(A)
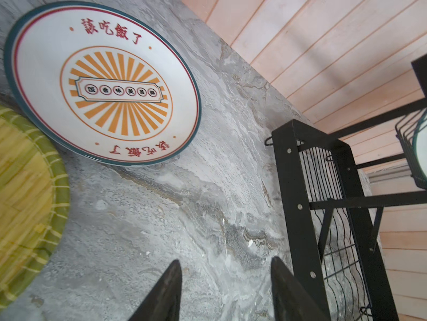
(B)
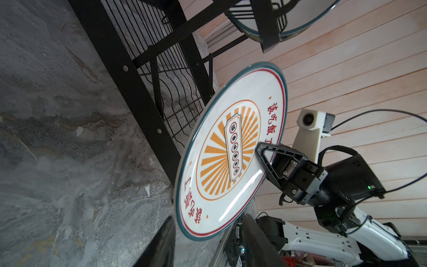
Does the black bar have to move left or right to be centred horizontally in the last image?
Right
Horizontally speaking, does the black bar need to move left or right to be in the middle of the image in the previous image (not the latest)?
Left
